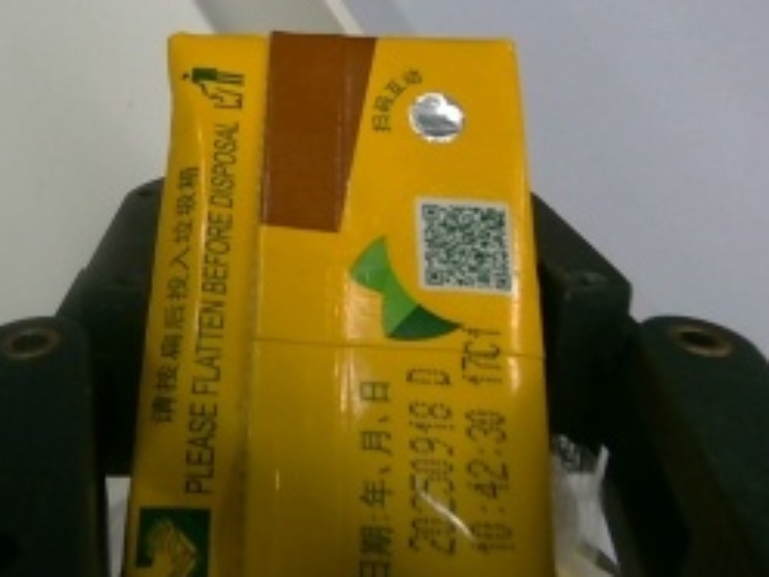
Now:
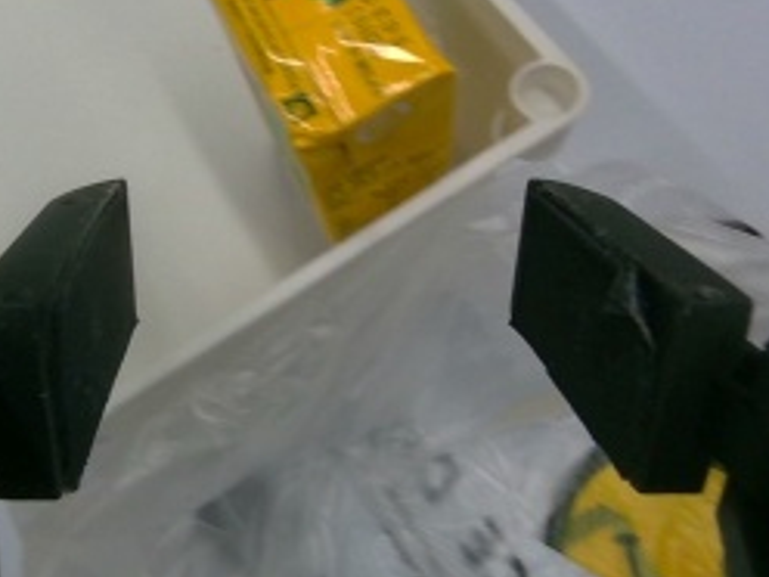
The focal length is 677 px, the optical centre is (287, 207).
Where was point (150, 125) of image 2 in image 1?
[58, 181]
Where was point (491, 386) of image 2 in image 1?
hidden
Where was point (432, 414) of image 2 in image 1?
hidden
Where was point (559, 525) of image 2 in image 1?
out of view
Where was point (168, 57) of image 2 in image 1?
[80, 107]
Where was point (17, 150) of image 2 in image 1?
out of view
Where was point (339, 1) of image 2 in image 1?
moved
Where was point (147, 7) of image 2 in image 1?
[56, 47]
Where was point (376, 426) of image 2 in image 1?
hidden
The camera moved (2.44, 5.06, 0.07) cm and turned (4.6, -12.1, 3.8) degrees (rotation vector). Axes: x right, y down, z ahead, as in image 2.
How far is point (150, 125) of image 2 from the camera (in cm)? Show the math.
Match in image 1: (58, 181)
Lens distortion: small
With the camera's turn undone = (58, 181) rotated by (-4.6, 12.1, -3.8) degrees = (209, 245)
Shift in y = 245 - 125 = 120 px
Pixels from centre = 245 - 207 = 38 px
Depth = (focal length * move down - pixels from centre * move ahead) / shift = (677 * 5.06 - 38 * 0.07) / 120 = (3425.62 - 2.66) / 120 = 3422.96 / 120 = 28.5 cm
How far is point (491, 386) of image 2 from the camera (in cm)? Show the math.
Match in image 1: hidden, so can't triangulate
Depth by eye ~ 21.5 cm
